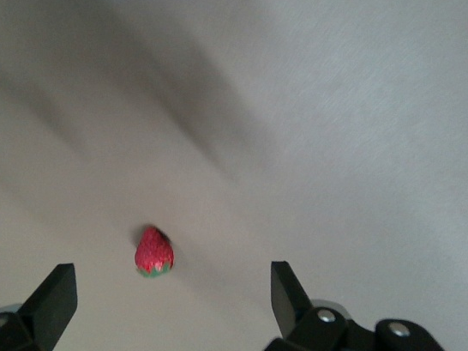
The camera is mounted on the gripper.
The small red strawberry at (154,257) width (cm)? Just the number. 2.9
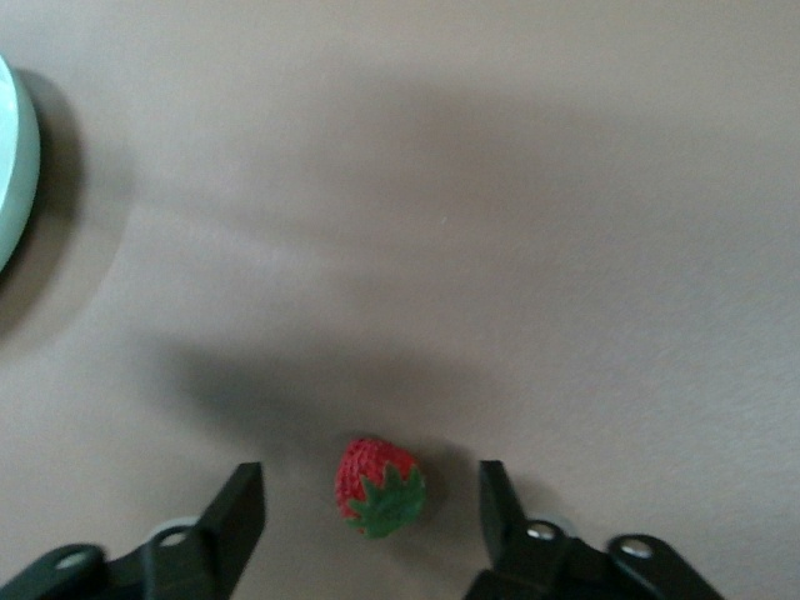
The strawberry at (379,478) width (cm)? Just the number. 3.2
